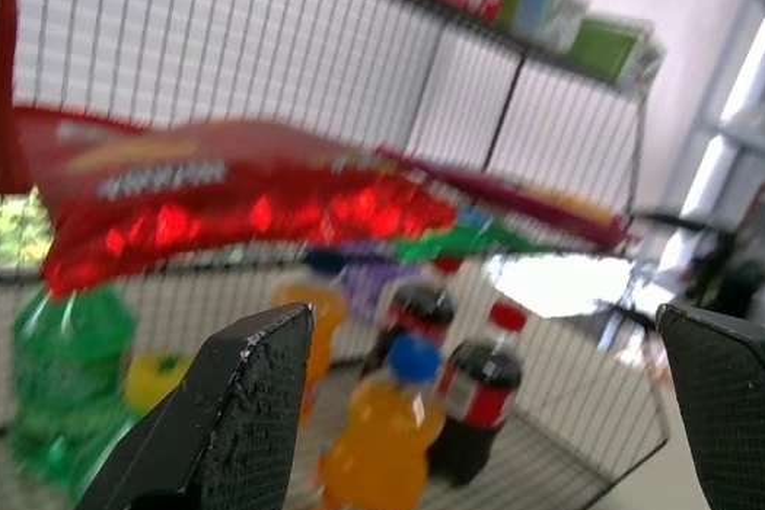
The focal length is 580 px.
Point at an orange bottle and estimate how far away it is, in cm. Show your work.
Position in the image: (373, 471)
Opposite edges: (336, 442), (425, 476)
Apparent span = √((425 − 336)² + (476 − 442)²) = 95 px
Physical span ≈ 5.3 cm
Distance from the camera = focal length × physical span ÷ apparent span = 580 × 5.3 ÷ 95 = 32.4 cm
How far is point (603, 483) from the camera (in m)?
0.529
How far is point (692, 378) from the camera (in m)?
0.091
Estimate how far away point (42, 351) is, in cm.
27.0
